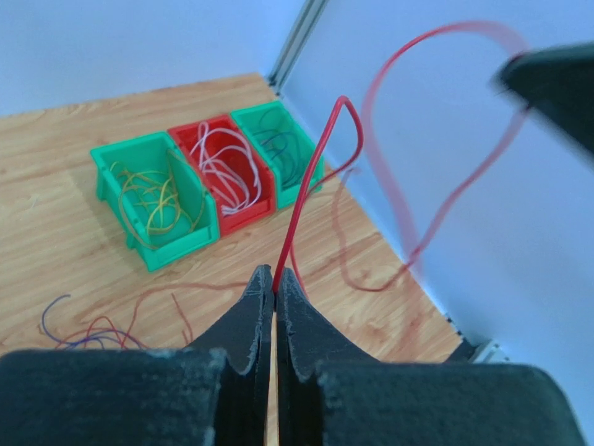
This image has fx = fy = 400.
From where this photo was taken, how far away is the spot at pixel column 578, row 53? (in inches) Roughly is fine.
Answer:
Roughly 6 in.
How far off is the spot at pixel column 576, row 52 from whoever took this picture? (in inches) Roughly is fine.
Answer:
Its depth is about 6 in.
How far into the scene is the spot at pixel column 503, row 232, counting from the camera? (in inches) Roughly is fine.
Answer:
The depth is 27 in.
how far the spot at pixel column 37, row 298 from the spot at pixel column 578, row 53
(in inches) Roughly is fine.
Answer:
Just about 22 in.
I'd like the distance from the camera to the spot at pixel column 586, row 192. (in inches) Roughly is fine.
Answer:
The spot at pixel column 586, row 192 sits about 23 in away.
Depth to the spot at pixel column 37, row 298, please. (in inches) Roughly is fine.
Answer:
It's about 19 in away.
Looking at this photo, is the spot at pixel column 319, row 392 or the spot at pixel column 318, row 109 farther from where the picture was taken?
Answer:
The spot at pixel column 318, row 109, by depth.
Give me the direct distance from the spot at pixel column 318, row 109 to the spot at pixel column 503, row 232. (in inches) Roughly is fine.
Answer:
It's about 18 in.
